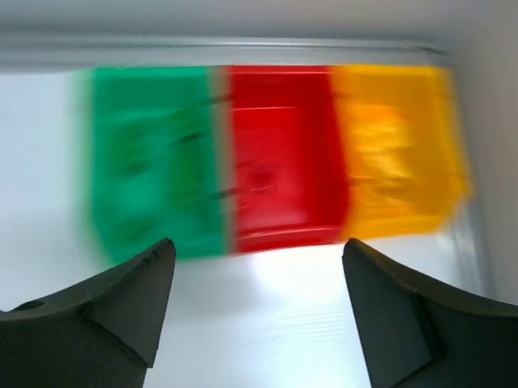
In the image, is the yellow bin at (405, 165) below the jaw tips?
No.

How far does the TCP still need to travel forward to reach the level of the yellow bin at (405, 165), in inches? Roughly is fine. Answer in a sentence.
The fingertips would draw even with the yellow bin at (405, 165) after a forward move of 8 in.

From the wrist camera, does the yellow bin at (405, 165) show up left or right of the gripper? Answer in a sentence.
Relative to the end effector, the yellow bin at (405, 165) falls on the right.

